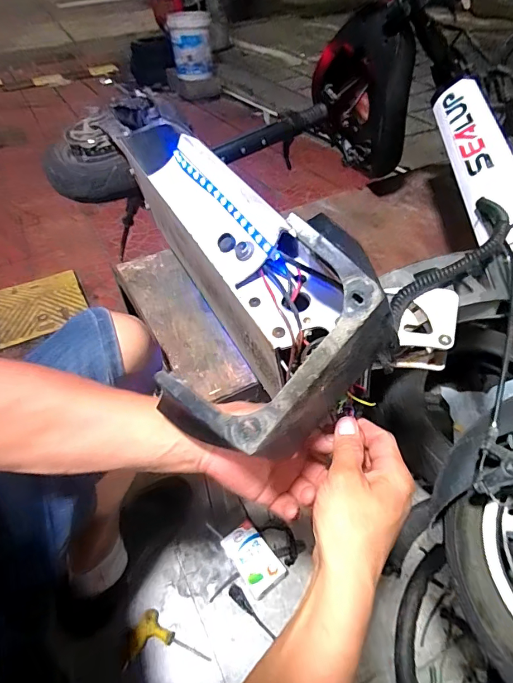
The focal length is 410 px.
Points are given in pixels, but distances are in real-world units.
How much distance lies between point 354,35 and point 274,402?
2.316 feet

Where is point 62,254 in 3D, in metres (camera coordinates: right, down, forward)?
(-0.675, -0.301, 1.424)

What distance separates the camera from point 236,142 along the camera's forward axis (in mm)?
696

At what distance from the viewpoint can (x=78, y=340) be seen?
459mm

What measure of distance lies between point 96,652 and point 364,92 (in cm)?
106.3

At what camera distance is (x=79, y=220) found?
164.1 cm

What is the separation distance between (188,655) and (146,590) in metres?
0.12

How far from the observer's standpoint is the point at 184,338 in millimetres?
591

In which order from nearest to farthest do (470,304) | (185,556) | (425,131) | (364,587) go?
(364,587)
(470,304)
(185,556)
(425,131)

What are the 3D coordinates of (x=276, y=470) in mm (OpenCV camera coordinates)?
(20, 130, 410)

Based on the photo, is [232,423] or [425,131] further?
[425,131]

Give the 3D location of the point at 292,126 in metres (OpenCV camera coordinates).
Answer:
(0.064, -0.381, 0.728)

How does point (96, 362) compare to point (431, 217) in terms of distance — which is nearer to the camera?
point (96, 362)

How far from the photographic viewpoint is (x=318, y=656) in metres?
0.26

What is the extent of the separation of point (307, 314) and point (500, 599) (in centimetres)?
26.7

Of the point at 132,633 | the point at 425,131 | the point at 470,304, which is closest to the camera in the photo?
the point at 470,304

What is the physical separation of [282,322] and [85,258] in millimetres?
1234

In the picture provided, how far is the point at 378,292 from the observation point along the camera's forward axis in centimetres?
29.6

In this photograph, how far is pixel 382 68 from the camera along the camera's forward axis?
68.7cm

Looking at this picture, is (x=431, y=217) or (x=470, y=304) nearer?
(x=470, y=304)

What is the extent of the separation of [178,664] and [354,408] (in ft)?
1.80

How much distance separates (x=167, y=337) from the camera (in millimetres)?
590

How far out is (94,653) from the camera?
65.9 centimetres
